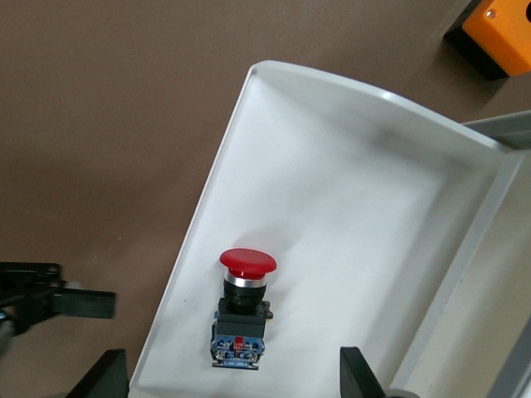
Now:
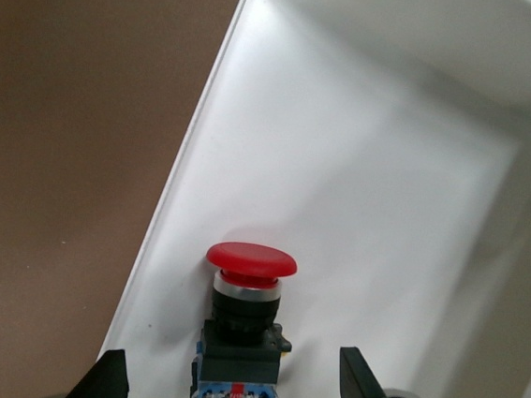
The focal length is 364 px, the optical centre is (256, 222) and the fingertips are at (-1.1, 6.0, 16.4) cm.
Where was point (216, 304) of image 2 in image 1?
[226, 289]
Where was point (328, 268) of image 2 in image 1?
[300, 264]
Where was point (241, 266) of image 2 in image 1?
[240, 266]
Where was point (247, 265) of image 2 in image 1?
[244, 266]
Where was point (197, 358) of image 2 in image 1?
[214, 321]
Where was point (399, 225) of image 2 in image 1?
[353, 234]
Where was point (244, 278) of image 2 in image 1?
[243, 274]
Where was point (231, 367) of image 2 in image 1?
[235, 327]
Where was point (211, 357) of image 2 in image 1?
[222, 321]
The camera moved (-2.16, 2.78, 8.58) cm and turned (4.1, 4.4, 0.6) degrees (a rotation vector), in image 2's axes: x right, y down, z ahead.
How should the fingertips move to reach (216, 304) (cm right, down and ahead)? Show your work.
In image 1: (226, 289)
Lens distortion: small
Corrected for the turn = (226, 289) rotated by (-4.1, -4.4, -0.6) degrees = (198, 318)
Parallax in x = 198 - 216 = -18 px
Pixels from centre = 198 - 256 = -58 px
Depth = (focal length · move right - pixels from centre · move ahead) / parallax = (364 · (-2.16) - (-58) · 8.58) / (-18) = (-786.24 - (-497.64)) / (-18) = -288.6 / (-18) = 16.0 cm
Right of the camera = (x - centre x) · depth / focal length = (216 - 256) · 16.0 / 364 = -1.8 cm
Down from the camera = (y - centre y) · depth / focal length = (304 - 222) · 16.0 / 364 = 3.6 cm
From the fingertips = (right, down, depth) - fingertips = (-1.8, 3.6, 16.0) - (-1.1, 6.0, 16.4) = (-0.7, -2.4, -0.4) cm
Between the fingers? no
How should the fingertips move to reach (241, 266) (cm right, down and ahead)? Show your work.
In image 1: (240, 266)
Lens distortion: small
Corrected for the turn = (240, 266) rotated by (-4.1, -4.4, -0.6) degrees = (212, 293)
Parallax in x = 212 - 241 = -29 px
Pixels from centre = 212 - 256 = -44 px
Depth = (focal length · move right - pixels from centre · move ahead) / parallax = (364 · (-2.16) - (-44) · 8.58) / (-29) = (-786.24 - (-377.52)) / (-29) = -408.72 / (-29) = 14.1 cm
Right of the camera = (x - centre x) · depth / focal length = (241 - 256) · 14.1 / 364 = -0.6 cm
Down from the camera = (y - centre y) · depth / focal length = (266 - 222) · 14.1 / 364 = 1.7 cm
From the fingertips = (right, down, depth) - fingertips = (-0.6, 1.7, 14.1) - (-1.1, 6.0, 16.4) = (0.5, -4.3, -2.3) cm
Between the fingers? no
